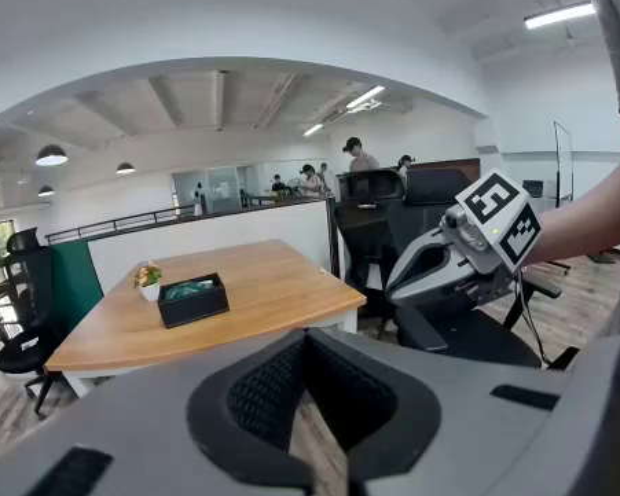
- Hey, which is nearer the camera, the spot at (220,55) or the tissue box @ (191,298)?
- The tissue box @ (191,298).
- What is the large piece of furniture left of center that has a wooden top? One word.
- Table
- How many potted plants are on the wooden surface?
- There is one potted plant on it.
- For this image, determine the depth of the spot at (187,158).
- Roughly 5.47 meters.
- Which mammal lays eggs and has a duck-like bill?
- The platypus
- What is the Euclidean distance between the spot at (274,139) and the spot at (187,158)?
- Roughly 2.88 meters.
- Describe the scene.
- A wide-angle view of a bright office shows a wooden table holding a small potted plant and a black box with something green inside. Black office chairs stand nearby, and a few people are in the background. A gripper with black-and-white markers is held out at the right, and another gripper's jaws fill the bottom of the view.
- what is distance between the spot at (452,302) and the tissue box @ (191,298)
- Roughly 1.14 meters.
